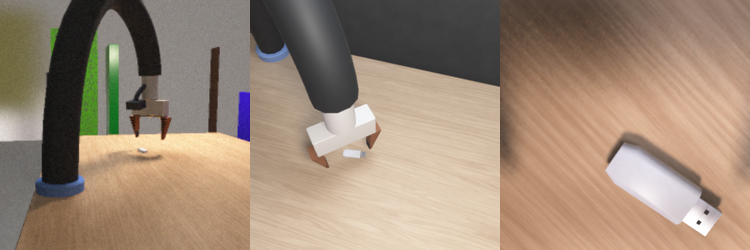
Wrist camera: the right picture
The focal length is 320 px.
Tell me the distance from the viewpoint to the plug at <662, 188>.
12.4 centimetres

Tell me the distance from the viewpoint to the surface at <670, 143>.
13.0 centimetres

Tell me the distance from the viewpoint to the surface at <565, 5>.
12.6 centimetres

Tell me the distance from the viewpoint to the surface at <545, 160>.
13.5 centimetres

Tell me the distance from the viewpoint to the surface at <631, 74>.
12.7 centimetres

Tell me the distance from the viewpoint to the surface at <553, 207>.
13.8 centimetres

